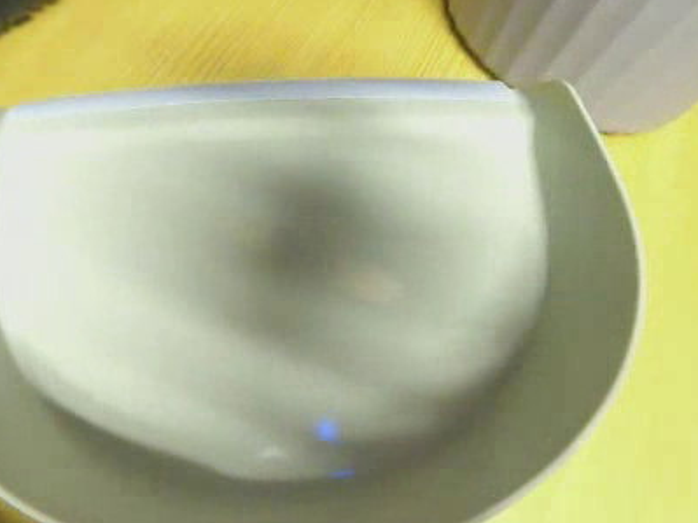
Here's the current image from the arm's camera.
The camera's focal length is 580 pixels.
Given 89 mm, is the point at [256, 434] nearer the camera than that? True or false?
False.

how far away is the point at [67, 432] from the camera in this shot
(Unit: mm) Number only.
136

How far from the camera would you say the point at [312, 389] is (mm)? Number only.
157

